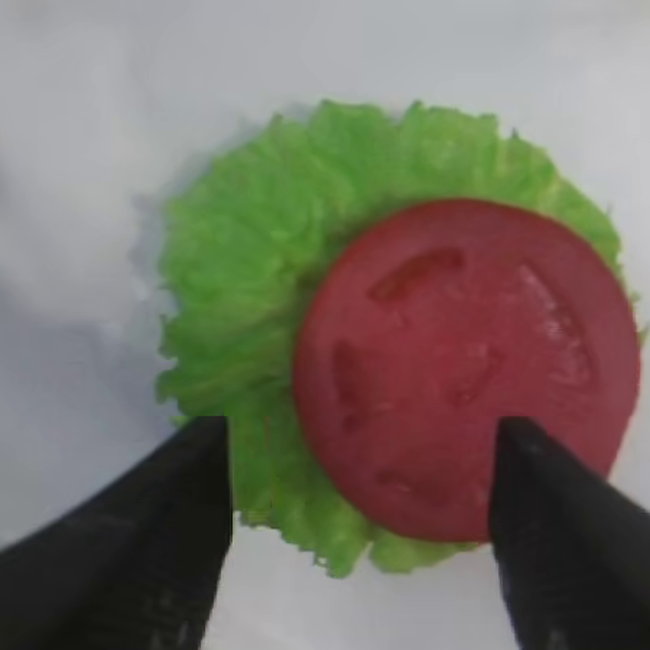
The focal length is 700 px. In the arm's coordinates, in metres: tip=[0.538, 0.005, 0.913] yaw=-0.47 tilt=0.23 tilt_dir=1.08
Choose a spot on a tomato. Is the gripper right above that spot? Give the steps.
Tomato: pixel (464, 363)
Spot straight below the gripper: (362, 406)
Offset right in the image ≈ 0.024 m
Offset up in the image ≈ 0.011 m
Image right, in the arm's axes = (cos(yaw), sin(yaw)) = (cos(-0.47), sin(-0.47)) = (0.892, -0.453)
Image up, in the arm's axes = (-sin(yaw), cos(yaw)) = (0.453, 0.892)
Move = offset right × image right + offset up × image up = 0.024 × (0.892, -0.453) + 0.011 × (0.453, 0.892) = (0.026, -0.001) m
New position = tip + move = (0.538, 0.005) + (0.026, -0.001) = (0.564, 0.004) m
Length of the move = √(0.026² + (-0.001)²) = 0.026 m
Lined up (within 0.02 m)? 0.026 ≥ 0.02, so no
